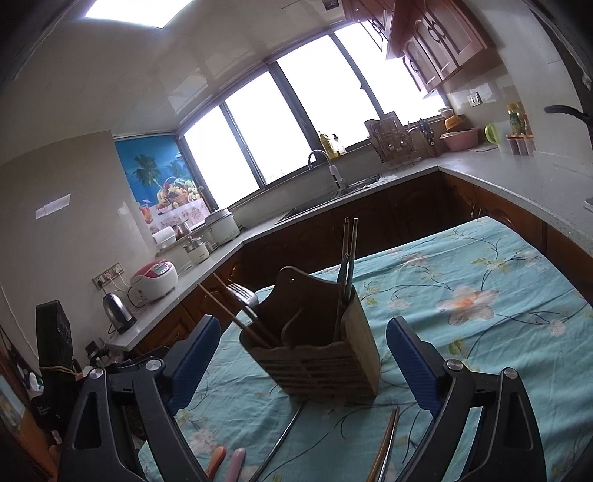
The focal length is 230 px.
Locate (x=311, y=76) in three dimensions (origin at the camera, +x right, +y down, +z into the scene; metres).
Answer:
(0.096, -1.607, 1.602)

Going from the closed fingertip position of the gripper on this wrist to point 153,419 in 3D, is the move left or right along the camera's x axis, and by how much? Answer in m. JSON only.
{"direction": "left", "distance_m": 0.045}

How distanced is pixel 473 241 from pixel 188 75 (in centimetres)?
214.1

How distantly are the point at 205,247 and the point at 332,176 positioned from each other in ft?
3.900

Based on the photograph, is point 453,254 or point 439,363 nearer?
point 439,363

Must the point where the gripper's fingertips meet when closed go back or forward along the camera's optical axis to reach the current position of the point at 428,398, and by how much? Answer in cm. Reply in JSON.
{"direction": "back", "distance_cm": 6.4}

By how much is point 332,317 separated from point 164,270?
1.275 meters

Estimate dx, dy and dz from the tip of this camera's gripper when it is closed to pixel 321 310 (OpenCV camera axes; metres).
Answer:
(0.024, 0.032, 0.145)

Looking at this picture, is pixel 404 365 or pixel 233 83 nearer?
pixel 404 365

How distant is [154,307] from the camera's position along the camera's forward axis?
3.533 ft

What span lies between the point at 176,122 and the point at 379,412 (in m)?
2.820

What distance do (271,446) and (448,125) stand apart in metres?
1.909

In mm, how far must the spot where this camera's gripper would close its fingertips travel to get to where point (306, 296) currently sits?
149

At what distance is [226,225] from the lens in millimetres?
1973

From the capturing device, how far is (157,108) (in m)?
1.452

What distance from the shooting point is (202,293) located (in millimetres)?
1210

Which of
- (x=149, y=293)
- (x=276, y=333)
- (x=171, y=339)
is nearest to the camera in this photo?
(x=276, y=333)

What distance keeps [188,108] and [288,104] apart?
1.089 metres

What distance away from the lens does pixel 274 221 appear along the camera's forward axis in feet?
5.759

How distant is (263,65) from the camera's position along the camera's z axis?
5.244 ft

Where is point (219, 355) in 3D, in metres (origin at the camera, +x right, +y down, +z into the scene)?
(-0.197, 0.244, 0.491)

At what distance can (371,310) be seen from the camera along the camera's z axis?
16.00 inches

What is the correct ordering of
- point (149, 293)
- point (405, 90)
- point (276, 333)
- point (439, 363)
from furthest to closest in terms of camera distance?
point (405, 90)
point (149, 293)
point (276, 333)
point (439, 363)

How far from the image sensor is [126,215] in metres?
1.345

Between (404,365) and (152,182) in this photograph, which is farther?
(152,182)

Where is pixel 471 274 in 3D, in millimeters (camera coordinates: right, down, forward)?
(317, 37, 338)

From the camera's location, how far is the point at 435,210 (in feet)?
3.835
